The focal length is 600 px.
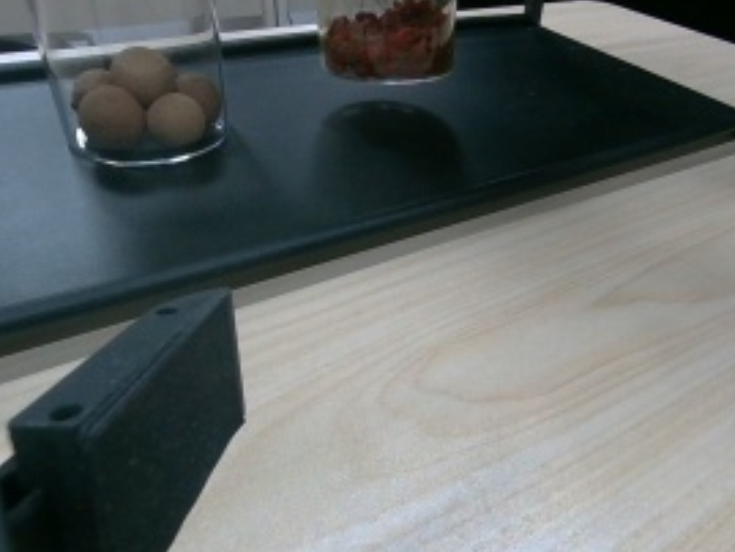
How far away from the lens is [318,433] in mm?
154

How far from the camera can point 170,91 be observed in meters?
0.23

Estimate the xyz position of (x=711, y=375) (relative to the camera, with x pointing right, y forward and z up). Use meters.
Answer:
(0.104, 0.167, -0.030)

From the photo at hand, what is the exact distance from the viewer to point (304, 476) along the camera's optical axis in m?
0.14

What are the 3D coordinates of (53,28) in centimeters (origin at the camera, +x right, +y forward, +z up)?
(-10.7, 21.7, 8.5)

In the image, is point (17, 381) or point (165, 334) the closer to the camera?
point (165, 334)

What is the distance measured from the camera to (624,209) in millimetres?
242

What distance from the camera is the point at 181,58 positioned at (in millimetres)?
227

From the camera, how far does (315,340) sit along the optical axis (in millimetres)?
180

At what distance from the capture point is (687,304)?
7.59 inches

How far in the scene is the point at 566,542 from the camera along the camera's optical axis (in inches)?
5.08

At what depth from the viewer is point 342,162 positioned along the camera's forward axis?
0.830 feet

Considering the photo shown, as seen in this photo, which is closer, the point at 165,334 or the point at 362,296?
the point at 165,334

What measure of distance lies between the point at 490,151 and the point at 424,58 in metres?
0.05

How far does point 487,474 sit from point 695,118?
0.25 m

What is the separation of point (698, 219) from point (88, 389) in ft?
0.79

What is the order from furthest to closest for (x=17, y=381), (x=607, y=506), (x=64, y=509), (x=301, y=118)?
(x=301, y=118) > (x=17, y=381) > (x=607, y=506) > (x=64, y=509)

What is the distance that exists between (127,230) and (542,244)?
0.482ft

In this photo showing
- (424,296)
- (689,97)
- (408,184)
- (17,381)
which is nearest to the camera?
(17,381)

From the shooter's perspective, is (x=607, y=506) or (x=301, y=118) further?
(x=301, y=118)

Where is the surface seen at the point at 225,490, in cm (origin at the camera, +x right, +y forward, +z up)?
(-3.2, 14.2, -4.9)

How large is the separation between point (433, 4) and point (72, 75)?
0.14 meters

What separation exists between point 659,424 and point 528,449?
0.04 metres
